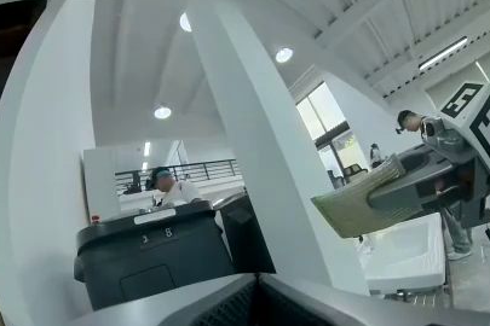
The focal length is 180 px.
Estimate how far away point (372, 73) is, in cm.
300.7
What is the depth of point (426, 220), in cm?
87.7
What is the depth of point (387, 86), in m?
3.597
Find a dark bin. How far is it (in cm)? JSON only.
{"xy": [154, 254], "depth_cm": 53.6}
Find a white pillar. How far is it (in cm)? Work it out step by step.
Pixel: (258, 145)
Edge pixels: (238, 160), (309, 134)
Size in pixels = √((309 − 238)² + (160 − 134)²) = 76 px
Physical size ≈ 30.2 cm
Distance = focal length × physical size ÷ size in pixels = 180 × 30.2 ÷ 76 = 71.5 cm
